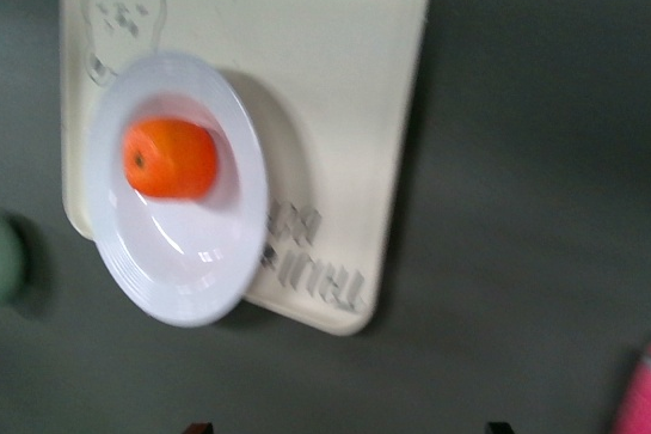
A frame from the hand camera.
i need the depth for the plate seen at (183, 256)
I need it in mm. 424
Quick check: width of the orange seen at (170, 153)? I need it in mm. 71
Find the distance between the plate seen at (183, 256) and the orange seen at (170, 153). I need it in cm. 10.7
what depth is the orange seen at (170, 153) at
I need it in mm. 350
